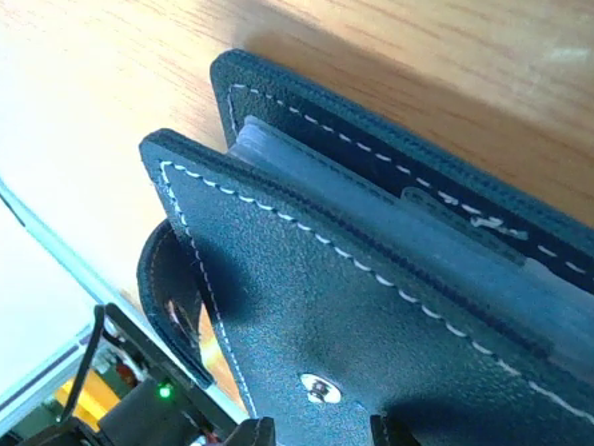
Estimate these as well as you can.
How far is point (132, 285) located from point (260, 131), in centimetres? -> Approximately 25.8cm.
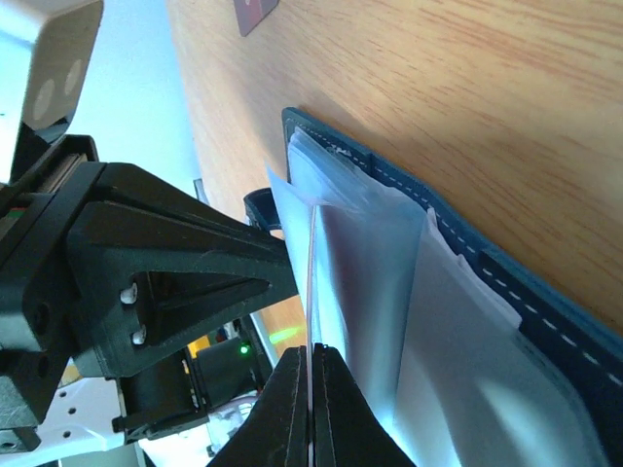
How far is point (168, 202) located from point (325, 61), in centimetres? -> Approximately 7.0cm.
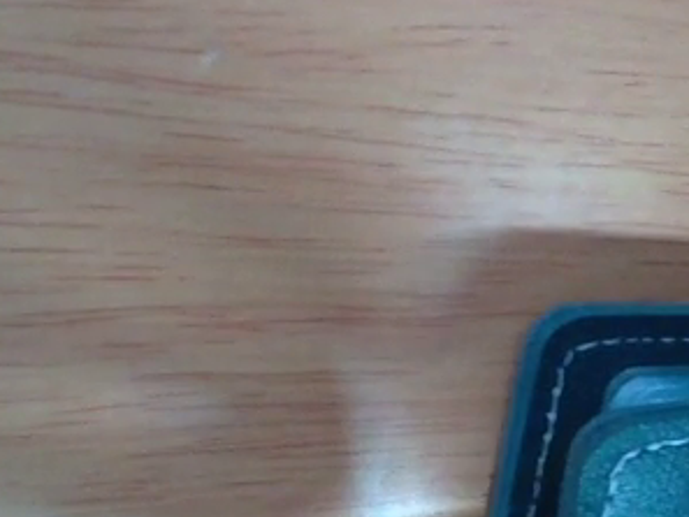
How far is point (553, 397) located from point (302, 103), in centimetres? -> Approximately 3.9cm.
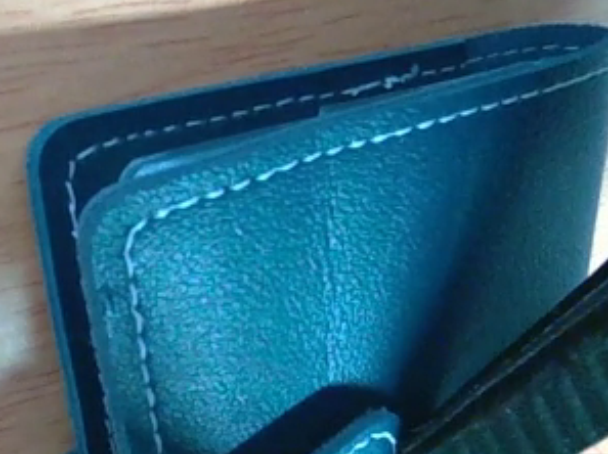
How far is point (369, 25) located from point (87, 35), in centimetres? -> Approximately 3.6cm.
